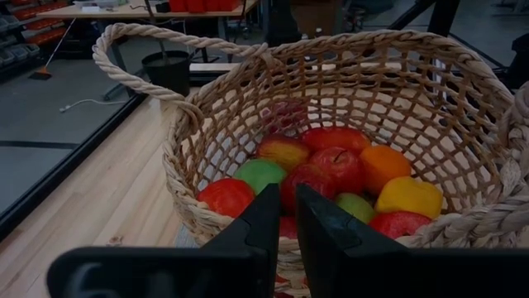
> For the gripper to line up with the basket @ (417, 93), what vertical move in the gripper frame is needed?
up: 0.6 inches
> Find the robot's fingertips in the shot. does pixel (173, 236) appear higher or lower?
lower
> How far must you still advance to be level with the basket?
approx. 8.4 inches
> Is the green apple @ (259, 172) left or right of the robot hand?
left
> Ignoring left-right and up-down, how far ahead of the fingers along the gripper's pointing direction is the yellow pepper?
approx. 6.7 inches
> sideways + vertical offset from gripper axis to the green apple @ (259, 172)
left: 0.8 inches, then down: 3.2 inches
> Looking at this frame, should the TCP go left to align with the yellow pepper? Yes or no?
no
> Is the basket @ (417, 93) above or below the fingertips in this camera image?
above
